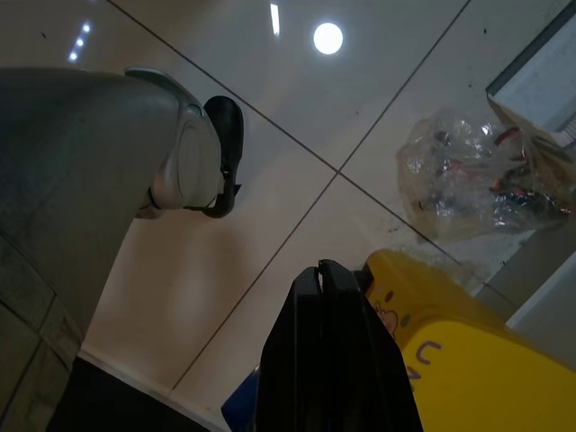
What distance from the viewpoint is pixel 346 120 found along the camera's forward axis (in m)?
0.609

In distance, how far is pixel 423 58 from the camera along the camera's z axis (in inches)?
22.97

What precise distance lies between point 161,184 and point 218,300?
18.45 inches

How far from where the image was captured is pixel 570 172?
57.3 centimetres

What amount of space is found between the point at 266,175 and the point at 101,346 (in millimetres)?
459

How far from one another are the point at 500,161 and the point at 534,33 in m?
0.210

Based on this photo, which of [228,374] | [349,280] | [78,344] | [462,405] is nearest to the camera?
[349,280]

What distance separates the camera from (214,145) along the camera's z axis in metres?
0.389

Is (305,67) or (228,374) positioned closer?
(305,67)

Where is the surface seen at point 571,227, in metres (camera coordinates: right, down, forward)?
(0.470, 0.026, 0.599)

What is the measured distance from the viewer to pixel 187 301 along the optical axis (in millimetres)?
679

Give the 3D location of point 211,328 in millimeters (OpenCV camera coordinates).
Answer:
(-145, 223, 694)

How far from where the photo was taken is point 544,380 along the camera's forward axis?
414mm

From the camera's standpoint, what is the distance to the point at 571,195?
586mm

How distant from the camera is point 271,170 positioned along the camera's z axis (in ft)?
2.061

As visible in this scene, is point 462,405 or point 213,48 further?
point 213,48

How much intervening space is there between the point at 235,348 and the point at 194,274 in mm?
172

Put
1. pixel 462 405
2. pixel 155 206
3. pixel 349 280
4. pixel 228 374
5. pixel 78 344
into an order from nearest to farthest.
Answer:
1. pixel 349 280
2. pixel 78 344
3. pixel 155 206
4. pixel 462 405
5. pixel 228 374

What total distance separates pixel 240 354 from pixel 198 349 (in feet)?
0.270

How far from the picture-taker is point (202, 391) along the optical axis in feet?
2.378

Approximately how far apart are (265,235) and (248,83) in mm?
261

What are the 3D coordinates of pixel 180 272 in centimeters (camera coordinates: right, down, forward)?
(-19.6, 11.1, 66.4)
